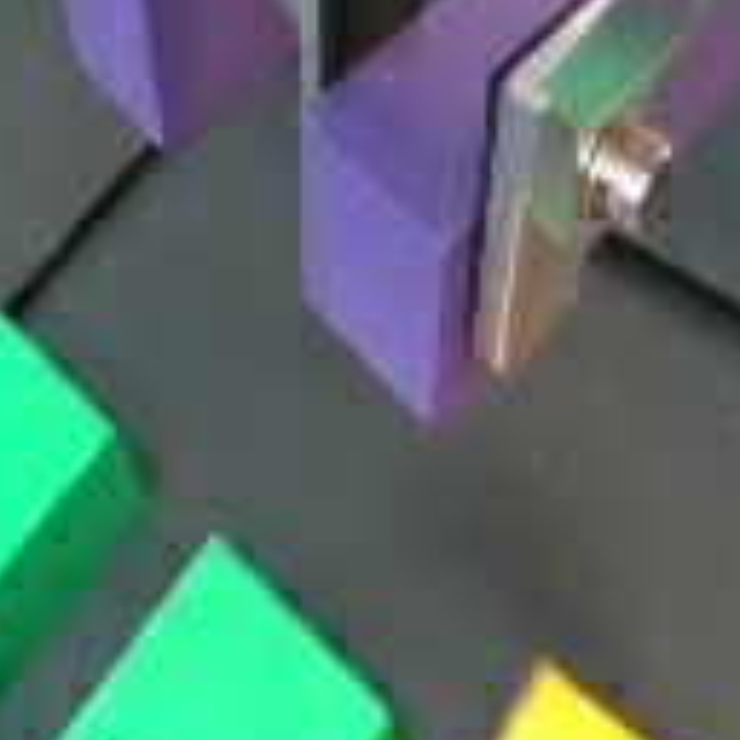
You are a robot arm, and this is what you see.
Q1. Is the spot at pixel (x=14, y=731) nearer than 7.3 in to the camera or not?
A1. Nope

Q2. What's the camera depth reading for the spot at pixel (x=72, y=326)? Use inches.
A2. 12.3

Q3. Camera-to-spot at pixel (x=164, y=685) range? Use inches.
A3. 8.5

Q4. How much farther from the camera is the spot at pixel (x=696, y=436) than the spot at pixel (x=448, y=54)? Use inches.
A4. 4.1

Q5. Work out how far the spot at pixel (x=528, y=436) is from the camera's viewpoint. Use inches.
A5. 10.6

